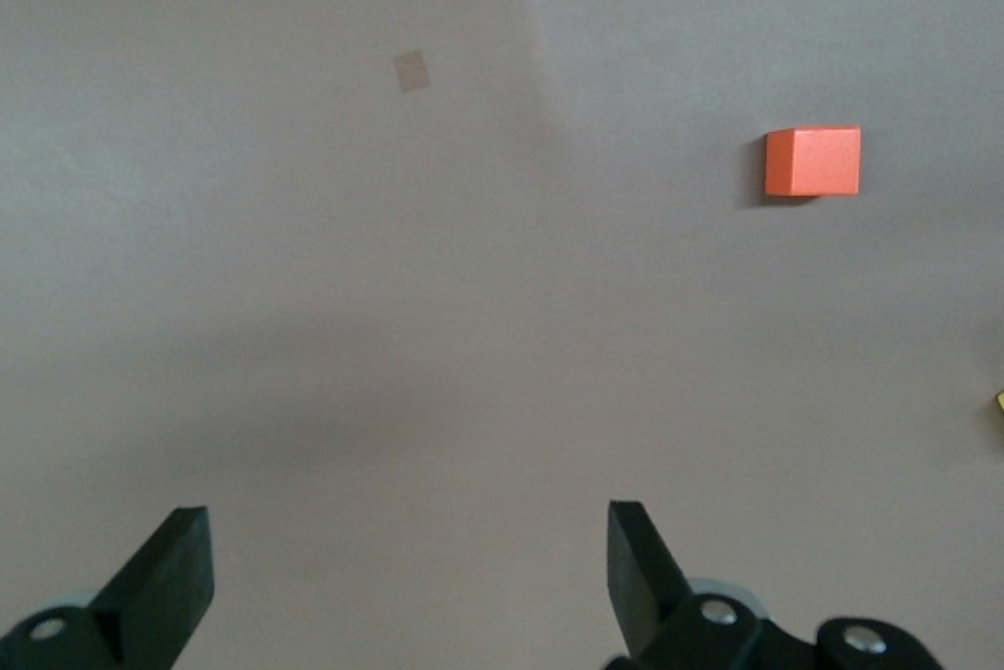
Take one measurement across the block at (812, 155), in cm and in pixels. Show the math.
True size ~ 5.0 cm
Opposite edges: (812, 127), (812, 196)
Size in pixels = 196 - 127 = 69 px
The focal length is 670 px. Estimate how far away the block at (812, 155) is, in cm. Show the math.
Depth = focal length * true size / size in pixels = 670 * 5.0 / 69 = 48.6 cm
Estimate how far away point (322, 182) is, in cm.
54.8
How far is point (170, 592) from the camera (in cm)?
12.9
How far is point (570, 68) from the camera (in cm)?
52.8
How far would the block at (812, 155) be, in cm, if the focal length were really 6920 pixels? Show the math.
Depth = focal length * true size / size in pixels = 6920 * 5.0 / 69 = 501.4 cm
